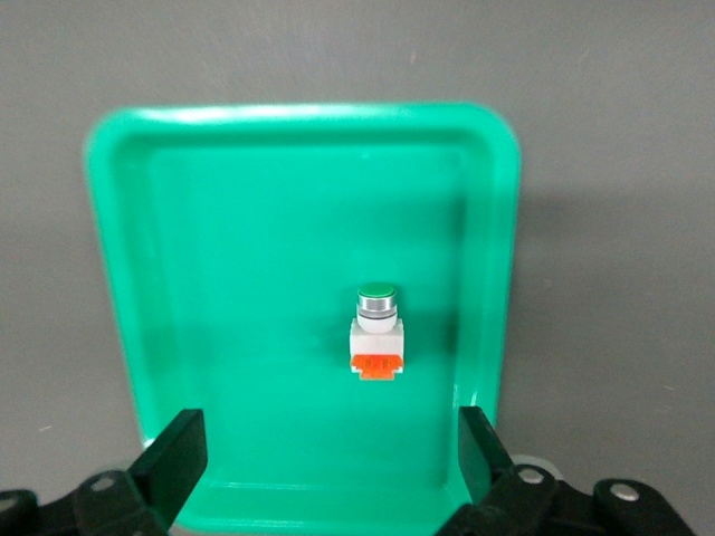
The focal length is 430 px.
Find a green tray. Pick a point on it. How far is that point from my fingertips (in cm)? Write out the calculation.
Where the fingertips would meet: pixel (333, 436), depth ≈ 16.4 cm
Green tray: pixel (247, 218), depth ≈ 29.5 cm
Forward = object depth - fingertip depth = 29.5 - 16.4 = 13.1 cm
Right of the fingertips ≈ -6.7 cm
Down from the fingertips ≈ -9.9 cm
Straight-line distance = √(forward² + right² + down²) = √(13.1² + (-6.7)² + (-9.9)²) = 17.7 cm
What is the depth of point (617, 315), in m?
0.31
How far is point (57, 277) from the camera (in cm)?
31.7
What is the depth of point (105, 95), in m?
0.27
